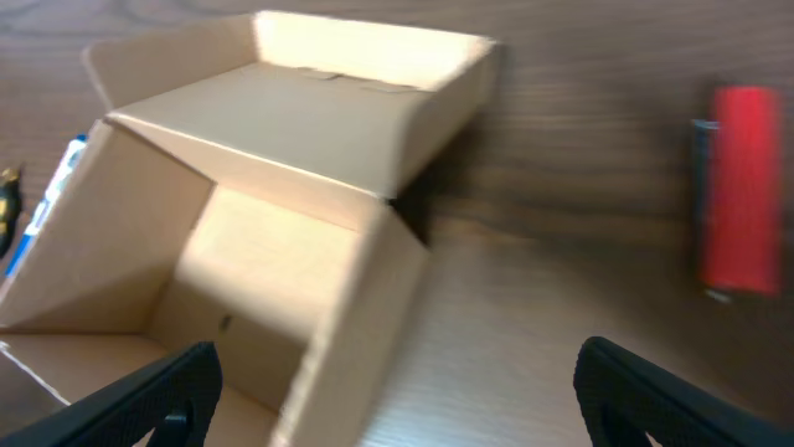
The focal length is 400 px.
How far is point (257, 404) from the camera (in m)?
0.258
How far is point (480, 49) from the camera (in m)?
0.248
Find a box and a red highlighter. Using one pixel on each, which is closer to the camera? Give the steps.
Box: pixel (225, 236), depth ~ 30.2 cm
Red highlighter: pixel (742, 222), depth ~ 19.1 cm
Comparison: 19.1 < 30.2
Closer: red highlighter
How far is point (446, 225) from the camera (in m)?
0.264
